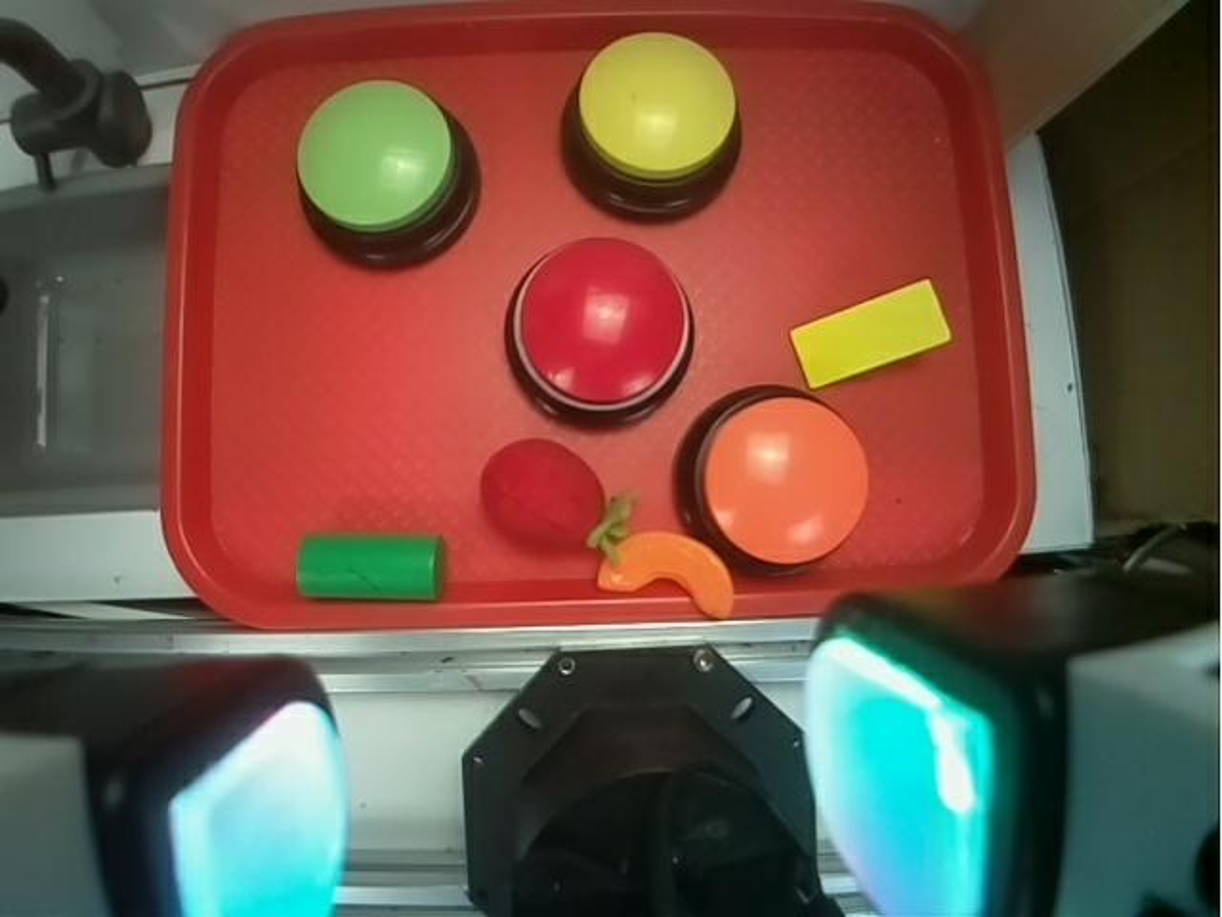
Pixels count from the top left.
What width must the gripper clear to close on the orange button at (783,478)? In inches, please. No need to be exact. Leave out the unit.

3

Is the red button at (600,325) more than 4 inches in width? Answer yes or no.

No

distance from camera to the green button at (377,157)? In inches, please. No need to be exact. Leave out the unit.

11

